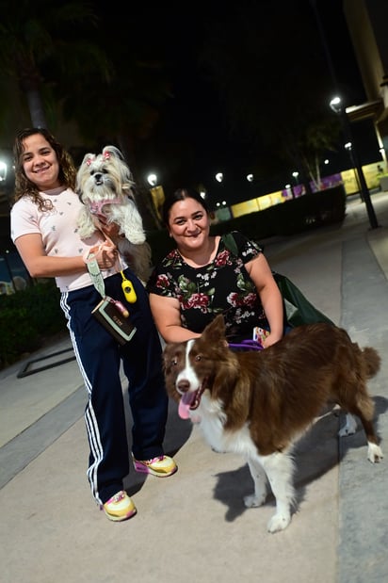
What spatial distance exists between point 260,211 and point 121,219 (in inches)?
950

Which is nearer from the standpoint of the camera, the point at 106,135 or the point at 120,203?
the point at 120,203

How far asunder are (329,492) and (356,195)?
64432 millimetres

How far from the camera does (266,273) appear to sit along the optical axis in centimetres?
385

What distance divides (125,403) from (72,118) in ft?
65.9

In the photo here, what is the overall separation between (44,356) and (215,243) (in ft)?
23.7

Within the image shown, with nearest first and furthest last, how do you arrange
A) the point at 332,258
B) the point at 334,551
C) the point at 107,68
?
1. the point at 334,551
2. the point at 332,258
3. the point at 107,68

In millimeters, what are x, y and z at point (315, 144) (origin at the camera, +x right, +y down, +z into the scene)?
(10696, -12885, 47438)

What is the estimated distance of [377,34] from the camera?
2889cm

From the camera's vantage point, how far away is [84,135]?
24.1 meters

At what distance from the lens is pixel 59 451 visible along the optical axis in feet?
16.2

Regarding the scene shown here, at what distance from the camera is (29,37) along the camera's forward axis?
50.4ft

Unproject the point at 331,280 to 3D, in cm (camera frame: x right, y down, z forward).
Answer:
(242, -20, 948)

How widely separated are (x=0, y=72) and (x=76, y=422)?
44.4ft

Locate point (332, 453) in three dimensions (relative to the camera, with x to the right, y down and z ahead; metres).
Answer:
(0.91, 1.07, 3.56)

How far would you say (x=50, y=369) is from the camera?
911 centimetres

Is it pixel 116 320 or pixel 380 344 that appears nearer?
pixel 116 320

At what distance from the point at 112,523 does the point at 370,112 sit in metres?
39.1

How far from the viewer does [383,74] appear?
30.0m

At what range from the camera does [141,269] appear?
402 centimetres

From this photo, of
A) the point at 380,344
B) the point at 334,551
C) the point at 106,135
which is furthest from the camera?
the point at 106,135

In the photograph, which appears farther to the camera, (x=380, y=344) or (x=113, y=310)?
(x=380, y=344)

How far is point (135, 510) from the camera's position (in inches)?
138
